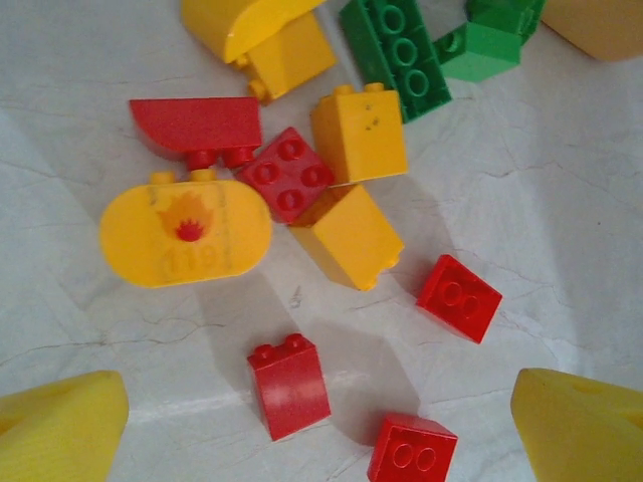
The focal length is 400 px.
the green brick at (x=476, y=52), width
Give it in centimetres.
Around 4.4 cm
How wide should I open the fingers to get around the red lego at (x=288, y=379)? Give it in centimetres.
Around 3.2 cm
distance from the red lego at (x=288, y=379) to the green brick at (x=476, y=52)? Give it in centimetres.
Around 18.6 cm
